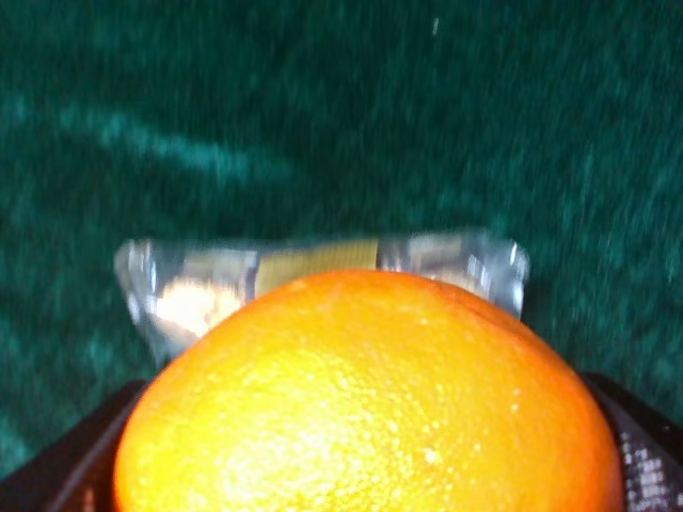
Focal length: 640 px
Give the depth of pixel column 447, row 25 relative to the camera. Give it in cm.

Somewhere near 21.5 centimetres.

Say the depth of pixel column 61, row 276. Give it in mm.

Roughly 251 millimetres.

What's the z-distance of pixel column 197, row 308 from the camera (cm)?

That's 21.7 centimetres.

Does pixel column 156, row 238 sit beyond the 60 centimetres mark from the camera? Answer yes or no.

no

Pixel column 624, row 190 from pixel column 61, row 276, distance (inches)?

Estimated: 8.2 inches.

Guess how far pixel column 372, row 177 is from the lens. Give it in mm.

229 millimetres.

